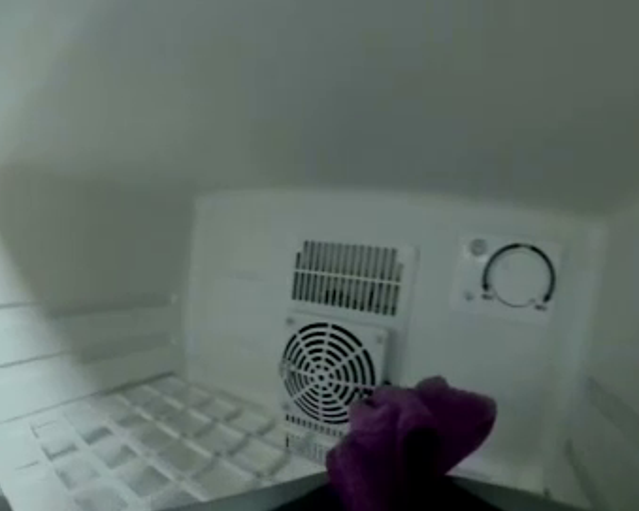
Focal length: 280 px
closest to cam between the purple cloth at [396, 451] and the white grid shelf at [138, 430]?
purple cloth

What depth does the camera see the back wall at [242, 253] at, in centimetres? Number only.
26.0

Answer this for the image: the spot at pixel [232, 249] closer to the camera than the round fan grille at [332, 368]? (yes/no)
No

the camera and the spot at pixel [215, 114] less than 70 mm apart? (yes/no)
No

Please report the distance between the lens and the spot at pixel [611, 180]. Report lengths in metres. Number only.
0.086

